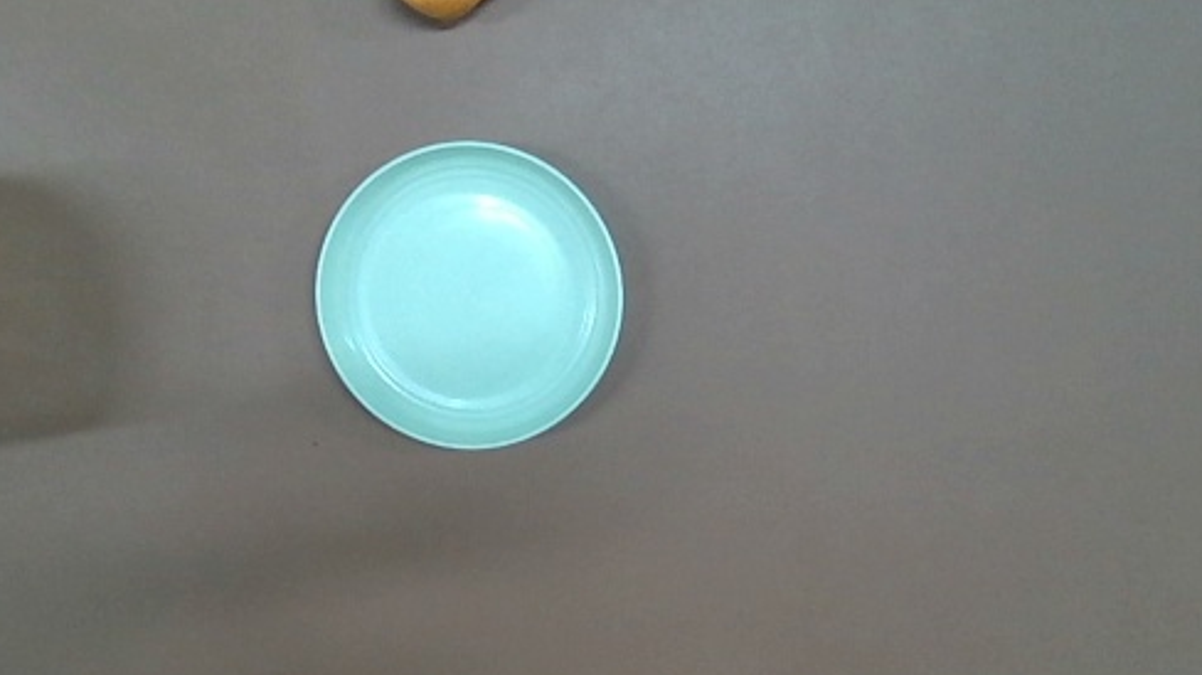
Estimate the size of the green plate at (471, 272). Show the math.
Actual span: about 19.8 cm
Edge pixels: (316, 295), (621, 295)
Span in the image = 621 - 316 = 305 px
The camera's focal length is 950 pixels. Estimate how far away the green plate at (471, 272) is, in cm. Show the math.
Distance from the camera = focal length * actual span / span in the image = 950 * 19.8 / 305 = 61.7 cm
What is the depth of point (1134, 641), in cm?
70.5
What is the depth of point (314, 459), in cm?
66.4
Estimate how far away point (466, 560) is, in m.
0.684
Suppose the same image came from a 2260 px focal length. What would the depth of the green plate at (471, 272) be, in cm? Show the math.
Distance from the camera = focal length * actual span / span in the image = 2260 * 19.8 / 305 = 146.7 cm
